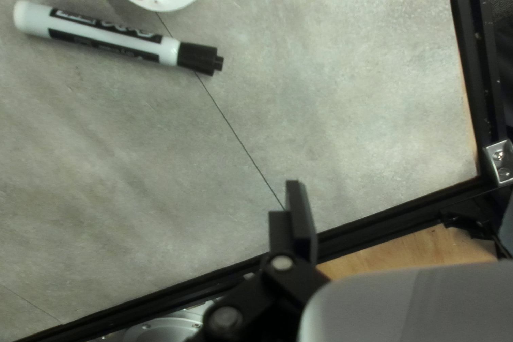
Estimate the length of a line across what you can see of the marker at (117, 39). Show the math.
Real size ≈ 1.6 cm
Endpoints: (114, 52), (121, 25)
Size in pixels = √((121 - 114)² + (52 - 25)²) = 28 px
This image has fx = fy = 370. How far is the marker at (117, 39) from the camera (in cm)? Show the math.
Depth = focal length · real size / size in pixels = 370 · 1.6 / 28 = 21.1 cm
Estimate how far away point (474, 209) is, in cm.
28.8
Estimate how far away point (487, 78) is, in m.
0.256
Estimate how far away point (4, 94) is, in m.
0.253
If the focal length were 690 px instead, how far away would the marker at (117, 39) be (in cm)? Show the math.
Depth = focal length · real size / size in pixels = 690 · 1.6 / 28 = 39.4 cm
